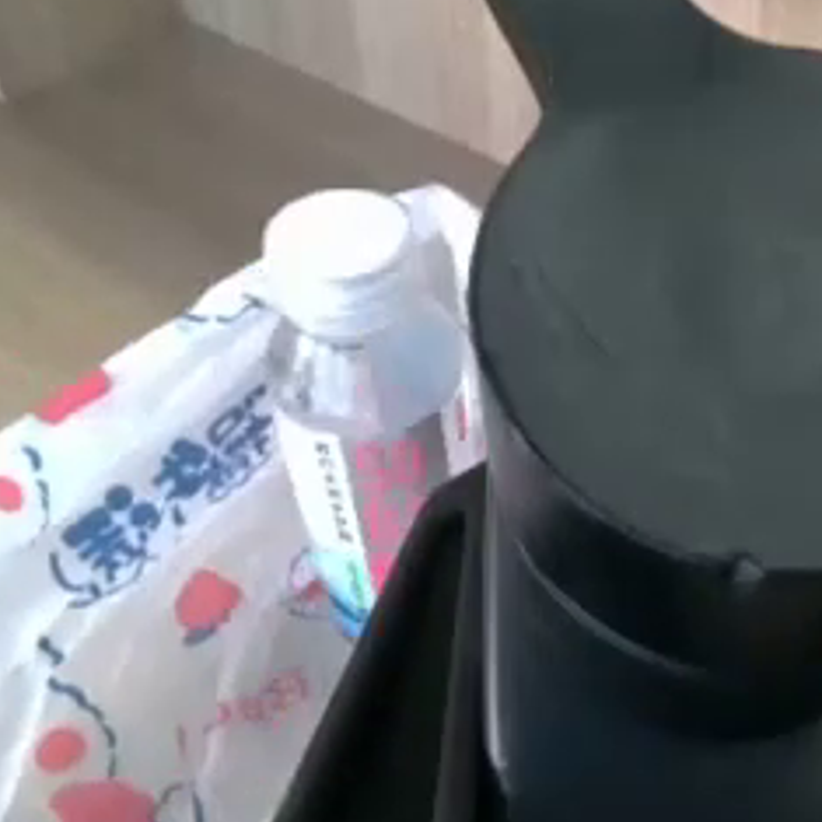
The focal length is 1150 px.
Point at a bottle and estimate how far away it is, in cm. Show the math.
Location: (365, 344)
Opposite edges: (279, 421), (456, 397)
Apparent span = √((456 − 279)² + (421 − 397)²) = 179 px
Physical span ≈ 5.0 cm
Distance = focal length × physical span / apparent span = 1150 × 5.0 / 179 = 32.1 cm
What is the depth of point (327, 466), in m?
0.328
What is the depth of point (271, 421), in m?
0.420
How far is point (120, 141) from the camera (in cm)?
70.9
